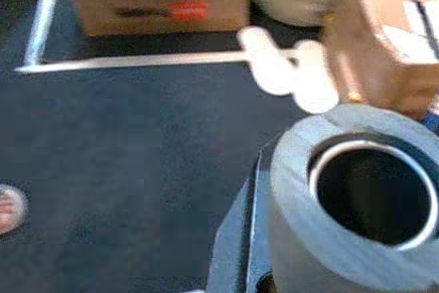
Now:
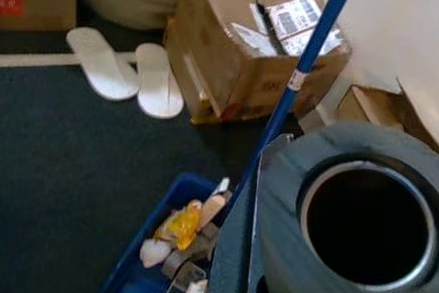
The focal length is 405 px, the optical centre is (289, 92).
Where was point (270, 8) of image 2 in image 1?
[426, 4]
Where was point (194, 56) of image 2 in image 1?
[350, 56]
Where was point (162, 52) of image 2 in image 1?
[321, 49]
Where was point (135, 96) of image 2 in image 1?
[293, 91]
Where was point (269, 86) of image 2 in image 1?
[420, 91]
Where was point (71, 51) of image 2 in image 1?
[243, 49]
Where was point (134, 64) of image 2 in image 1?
[295, 61]
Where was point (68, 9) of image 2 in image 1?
[242, 11]
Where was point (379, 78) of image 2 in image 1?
out of view
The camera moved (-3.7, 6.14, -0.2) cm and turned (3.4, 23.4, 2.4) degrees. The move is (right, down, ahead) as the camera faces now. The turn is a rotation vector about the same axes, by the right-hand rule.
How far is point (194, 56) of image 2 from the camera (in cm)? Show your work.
In image 1: (350, 56)
Lens distortion: small
Without the rotation = (350, 56) rotated by (-3.4, -23.4, -2.4) degrees = (181, 81)
Disparity in y = 81 - 56 = 25 px
Pixels from centre = 81 - 92 = -11 px
Depth = (focal length · move down - pixels from centre · move ahead) / disparity = (405 · 6.14 - (-11) · (-0.2)) / 25 = (2486.7 - 2.2) / 25 = 2484.5 / 25 = 99.4 cm
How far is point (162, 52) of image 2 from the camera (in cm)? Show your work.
In image 1: (321, 49)
Lens distortion: small
Without the rotation = (321, 49) rotated by (-3.4, -23.4, -2.4) degrees = (149, 74)
Disparity in y = 74 - 52 = 22 px
Pixels from centre = 74 - 92 = -18 px
Depth = (focal length · move down - pixels from centre · move ahead) / disparity = (405 · 6.14 - (-18) · (-0.2)) / 22 = (2486.7 - 3.6) / 22 = 2483.1 / 22 = 112.9 cm
